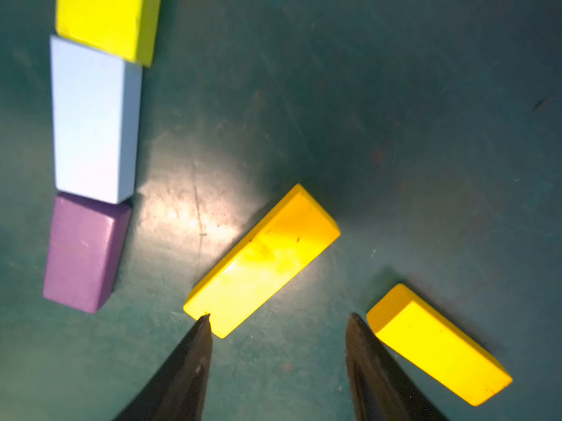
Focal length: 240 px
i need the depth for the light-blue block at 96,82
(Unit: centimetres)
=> That's 9.7 cm.
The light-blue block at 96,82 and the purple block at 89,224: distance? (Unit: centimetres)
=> roughly 6.2 cm
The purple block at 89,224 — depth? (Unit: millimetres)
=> Looks like 116 mm.
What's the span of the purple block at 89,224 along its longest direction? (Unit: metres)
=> It measures roughly 0.061 m.
